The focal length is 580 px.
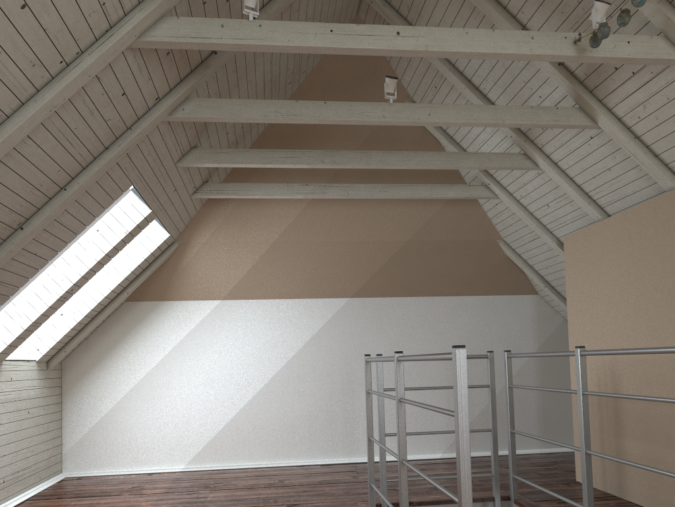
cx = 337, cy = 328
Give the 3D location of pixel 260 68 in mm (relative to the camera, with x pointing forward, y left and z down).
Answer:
(3014, 403, -1353)

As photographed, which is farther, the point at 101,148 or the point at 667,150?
the point at 667,150

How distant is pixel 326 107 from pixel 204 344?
93.7 inches

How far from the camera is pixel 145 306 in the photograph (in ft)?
14.6

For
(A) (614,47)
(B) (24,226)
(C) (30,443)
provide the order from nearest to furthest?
(A) (614,47) → (B) (24,226) → (C) (30,443)

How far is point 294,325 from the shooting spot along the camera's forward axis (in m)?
4.56

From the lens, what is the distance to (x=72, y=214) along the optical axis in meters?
2.64

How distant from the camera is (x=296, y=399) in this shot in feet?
14.9

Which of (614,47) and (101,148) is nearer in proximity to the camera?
(614,47)

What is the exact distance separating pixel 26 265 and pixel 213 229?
5.44ft

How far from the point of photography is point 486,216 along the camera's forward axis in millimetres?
4369

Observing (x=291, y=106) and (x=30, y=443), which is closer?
(x=291, y=106)

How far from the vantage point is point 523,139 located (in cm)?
328

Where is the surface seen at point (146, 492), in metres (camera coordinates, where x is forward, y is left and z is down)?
(3.68, 1.22, 1.04)

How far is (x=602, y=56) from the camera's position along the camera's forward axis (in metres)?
2.13

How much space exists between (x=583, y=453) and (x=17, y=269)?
2629 mm

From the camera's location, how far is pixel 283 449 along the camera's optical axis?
4.49 metres

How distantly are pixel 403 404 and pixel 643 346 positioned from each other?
1.42 metres

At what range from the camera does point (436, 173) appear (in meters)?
4.14

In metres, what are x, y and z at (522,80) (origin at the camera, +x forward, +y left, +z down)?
(2.96, -0.94, -1.26)

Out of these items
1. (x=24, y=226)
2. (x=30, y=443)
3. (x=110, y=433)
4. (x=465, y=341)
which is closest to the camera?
(x=24, y=226)

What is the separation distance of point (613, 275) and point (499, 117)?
1141 millimetres

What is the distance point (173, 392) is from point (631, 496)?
10.3 ft
